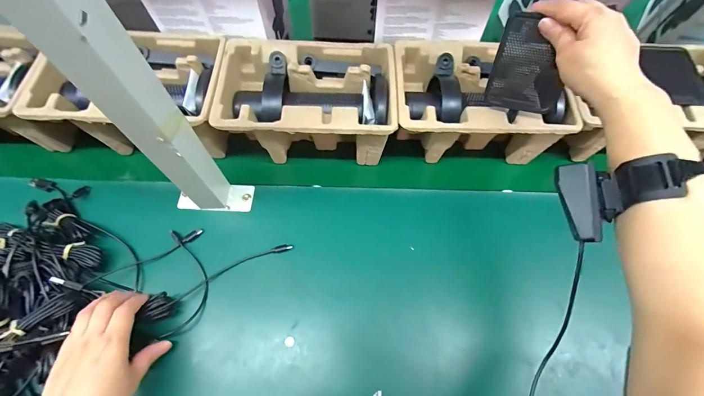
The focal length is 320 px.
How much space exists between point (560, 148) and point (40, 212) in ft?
2.40

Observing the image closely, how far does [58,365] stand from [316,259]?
0.879 ft

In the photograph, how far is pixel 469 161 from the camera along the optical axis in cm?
51.3

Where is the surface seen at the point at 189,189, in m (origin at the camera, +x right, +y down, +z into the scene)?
(-0.195, -0.010, 0.386)

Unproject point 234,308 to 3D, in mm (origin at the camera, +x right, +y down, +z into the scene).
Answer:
(-144, 136, 397)

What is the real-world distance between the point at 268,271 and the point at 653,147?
1.316 feet

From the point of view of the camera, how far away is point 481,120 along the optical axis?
39.8 centimetres

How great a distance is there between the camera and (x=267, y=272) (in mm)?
413

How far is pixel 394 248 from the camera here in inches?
18.47

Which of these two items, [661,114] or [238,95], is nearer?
[661,114]

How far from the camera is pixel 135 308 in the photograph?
1.127ft

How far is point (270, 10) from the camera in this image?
43.6cm

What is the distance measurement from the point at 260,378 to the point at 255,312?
0.07m

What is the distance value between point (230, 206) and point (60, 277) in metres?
0.20

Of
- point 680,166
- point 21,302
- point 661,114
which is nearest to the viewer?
point 680,166

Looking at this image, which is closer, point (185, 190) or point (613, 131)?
point (613, 131)

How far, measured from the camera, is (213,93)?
396mm

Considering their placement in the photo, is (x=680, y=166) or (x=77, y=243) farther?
(x=77, y=243)

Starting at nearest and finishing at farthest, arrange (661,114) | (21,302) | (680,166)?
1. (680,166)
2. (661,114)
3. (21,302)

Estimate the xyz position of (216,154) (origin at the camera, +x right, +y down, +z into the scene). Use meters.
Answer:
(-0.195, -0.063, 0.466)

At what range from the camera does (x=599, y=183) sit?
0.915 feet

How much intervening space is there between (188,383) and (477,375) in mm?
345

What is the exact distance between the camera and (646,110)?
26.5 cm
